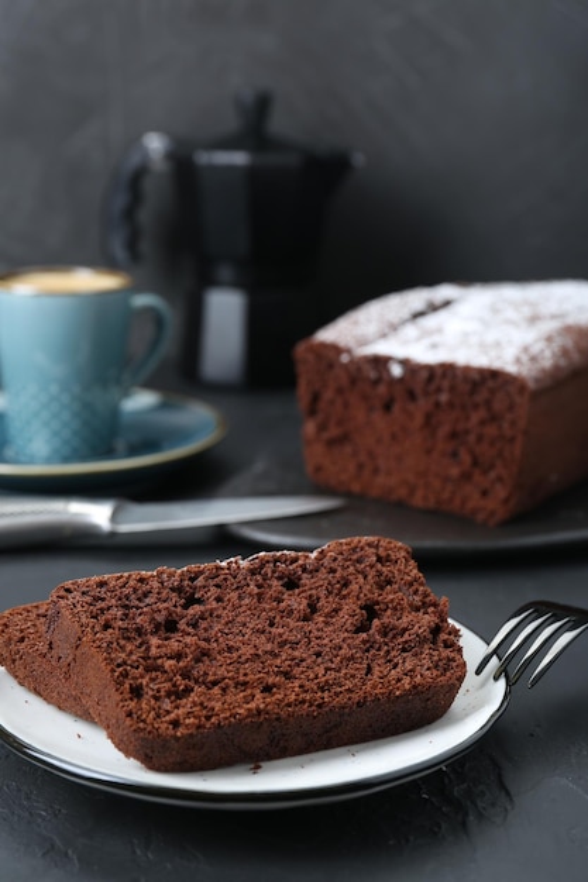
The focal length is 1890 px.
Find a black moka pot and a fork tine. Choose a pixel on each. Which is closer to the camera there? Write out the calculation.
Black moka pot: pixel (239, 240), depth ≈ 99.6 cm
Fork tine: pixel (505, 634), depth ≈ 60.6 cm
Compare the depths: 60.6 < 99.6
Closer to the camera: fork tine
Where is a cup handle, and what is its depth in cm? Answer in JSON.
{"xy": [155, 341], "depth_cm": 90.8}
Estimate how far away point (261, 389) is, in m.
1.01
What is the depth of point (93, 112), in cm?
105.5
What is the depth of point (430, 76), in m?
1.03
